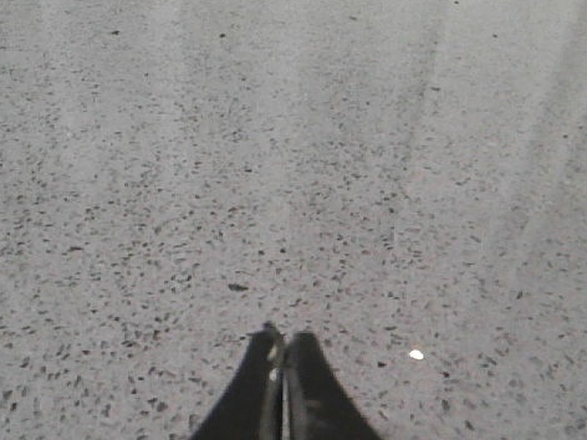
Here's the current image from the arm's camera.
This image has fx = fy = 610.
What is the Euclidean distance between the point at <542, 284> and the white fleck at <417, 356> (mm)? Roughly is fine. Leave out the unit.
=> 59
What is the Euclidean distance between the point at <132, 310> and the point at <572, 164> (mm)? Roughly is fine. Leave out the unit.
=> 198
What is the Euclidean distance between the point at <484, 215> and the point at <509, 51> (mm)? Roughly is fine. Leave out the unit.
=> 180
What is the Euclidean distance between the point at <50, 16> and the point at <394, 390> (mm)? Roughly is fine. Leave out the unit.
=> 305
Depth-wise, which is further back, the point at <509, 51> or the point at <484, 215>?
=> point at <509, 51>
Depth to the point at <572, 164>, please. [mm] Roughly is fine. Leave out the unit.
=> 269
